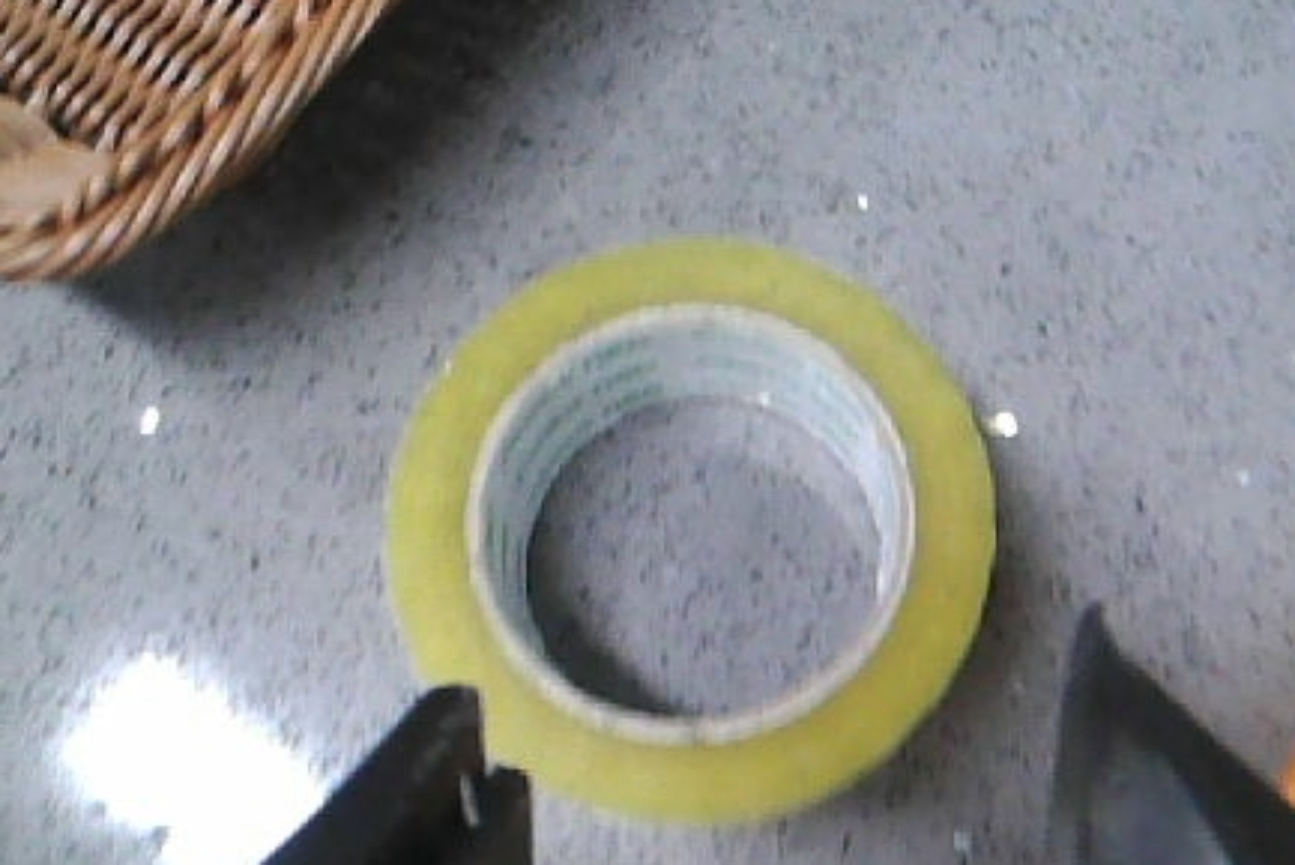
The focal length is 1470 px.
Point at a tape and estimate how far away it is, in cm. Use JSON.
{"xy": [620, 333], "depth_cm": 28.0}
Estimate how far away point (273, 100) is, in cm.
27.5
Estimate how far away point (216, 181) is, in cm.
27.3
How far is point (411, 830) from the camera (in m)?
0.090
